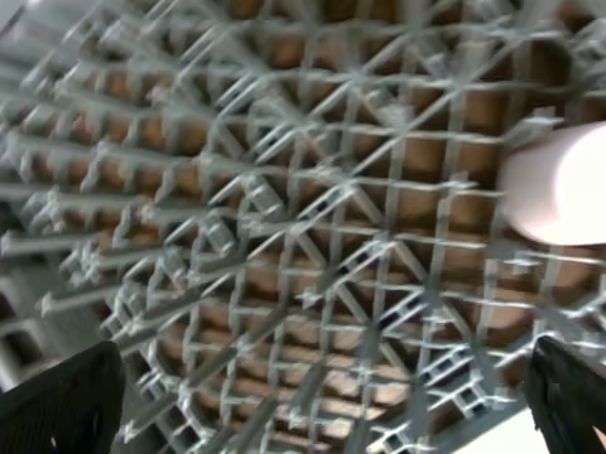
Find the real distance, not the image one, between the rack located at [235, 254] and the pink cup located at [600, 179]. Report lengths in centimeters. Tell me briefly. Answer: Estimated: 24.7 centimeters.
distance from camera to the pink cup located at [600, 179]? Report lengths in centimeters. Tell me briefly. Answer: 18.4 centimeters, roughly.
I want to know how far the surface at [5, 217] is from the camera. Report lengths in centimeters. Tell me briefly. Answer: 37.5 centimeters from the camera.
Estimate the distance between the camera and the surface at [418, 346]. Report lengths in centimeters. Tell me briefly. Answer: 30.5 centimeters or so.
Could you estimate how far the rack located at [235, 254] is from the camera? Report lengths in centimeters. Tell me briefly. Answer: Estimated at 33.3 centimeters.
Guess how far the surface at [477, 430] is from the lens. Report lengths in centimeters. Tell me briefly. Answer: Roughly 29.1 centimeters from the viewpoint.
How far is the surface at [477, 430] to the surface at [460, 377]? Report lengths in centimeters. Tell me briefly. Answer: approx 3.8 centimeters
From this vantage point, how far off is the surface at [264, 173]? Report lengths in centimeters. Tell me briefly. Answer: Approximately 32.7 centimeters.
